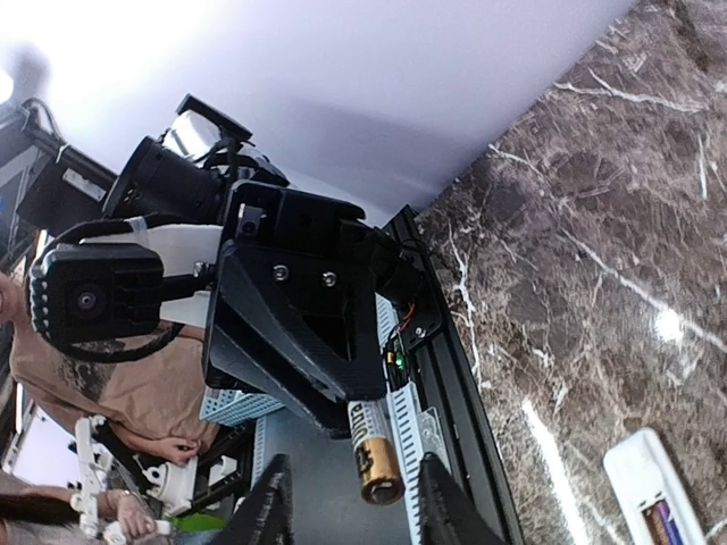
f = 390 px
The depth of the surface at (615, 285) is 32.4 centimetres.
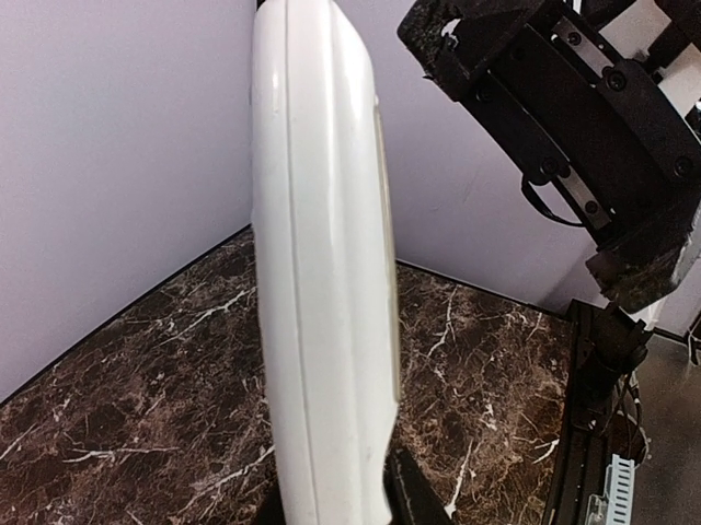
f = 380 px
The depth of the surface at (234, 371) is 50.6 centimetres.
